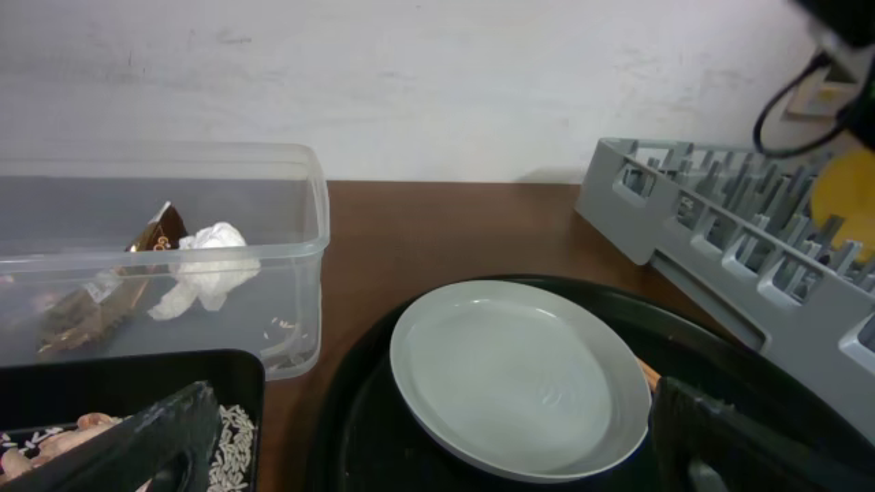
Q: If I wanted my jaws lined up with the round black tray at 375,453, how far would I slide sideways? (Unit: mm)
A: 38 mm to the left
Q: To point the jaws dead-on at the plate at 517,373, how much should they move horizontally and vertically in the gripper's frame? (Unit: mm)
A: 61 mm to the right and 166 mm down
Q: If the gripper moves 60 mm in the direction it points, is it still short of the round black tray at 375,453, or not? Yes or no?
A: Yes
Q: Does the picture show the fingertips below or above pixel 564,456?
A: Above
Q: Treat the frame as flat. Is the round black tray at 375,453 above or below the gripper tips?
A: Below
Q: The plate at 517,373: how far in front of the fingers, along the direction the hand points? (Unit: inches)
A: 7.6 in
